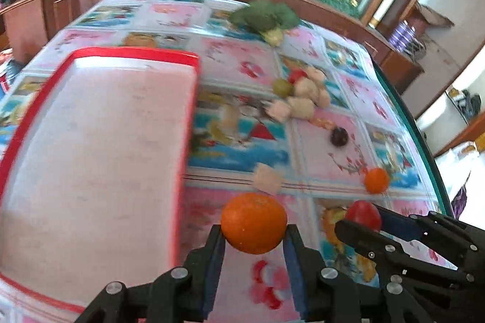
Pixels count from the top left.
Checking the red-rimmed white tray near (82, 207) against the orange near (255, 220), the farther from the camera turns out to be the red-rimmed white tray.
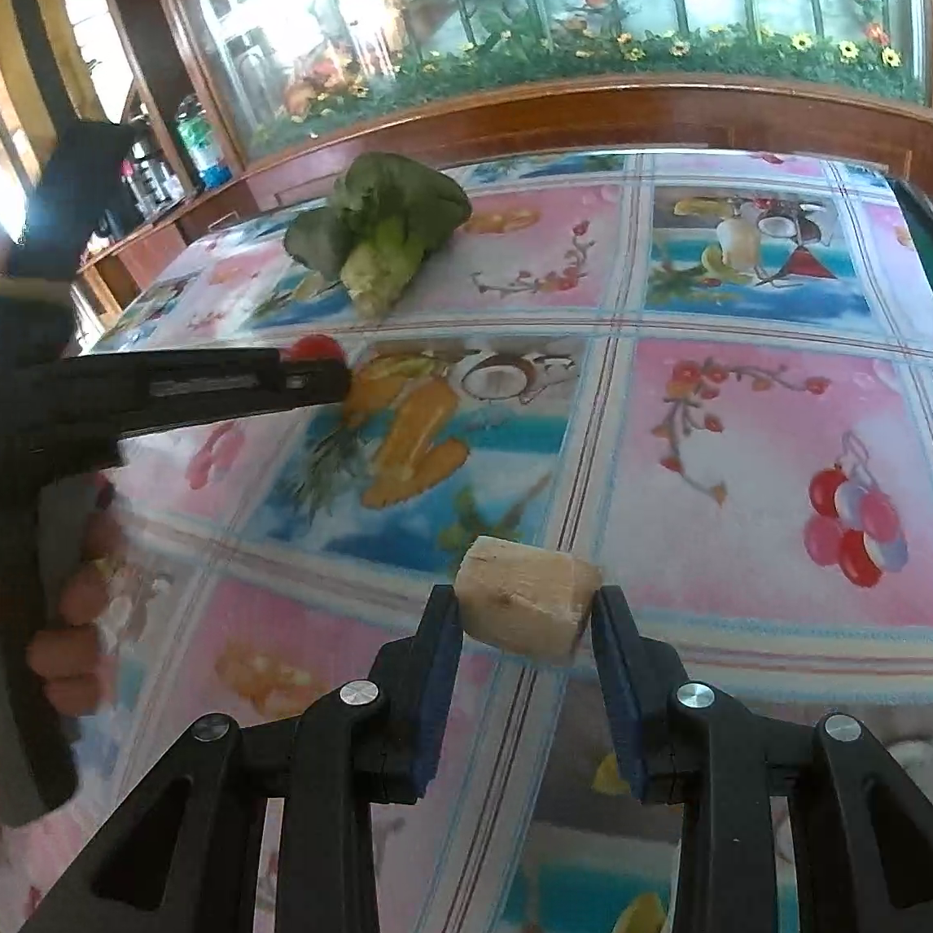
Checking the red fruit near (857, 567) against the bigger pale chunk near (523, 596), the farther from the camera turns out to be the red fruit.
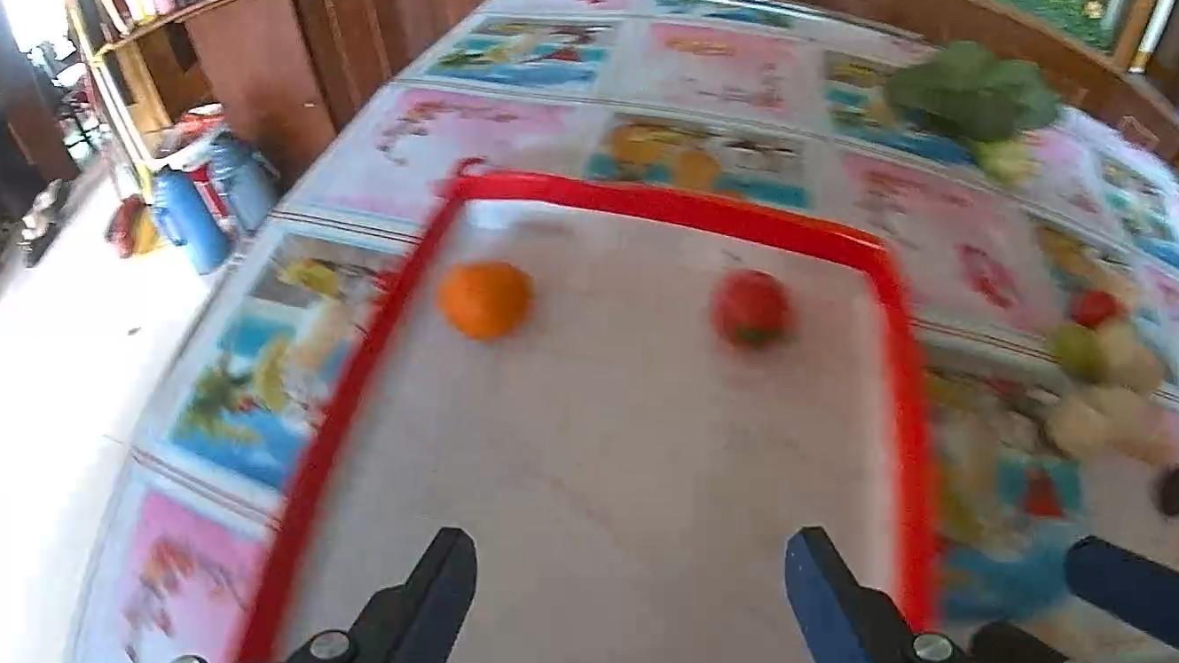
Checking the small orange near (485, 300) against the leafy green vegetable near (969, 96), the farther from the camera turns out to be the leafy green vegetable.
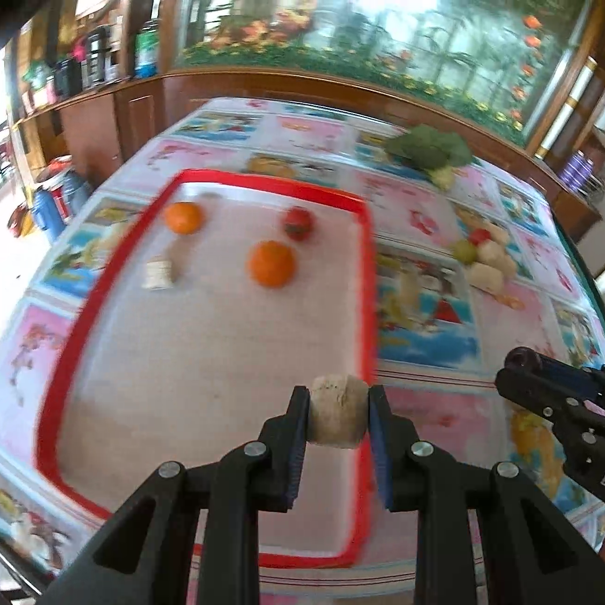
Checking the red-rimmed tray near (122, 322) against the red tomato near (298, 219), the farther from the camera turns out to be the red tomato.
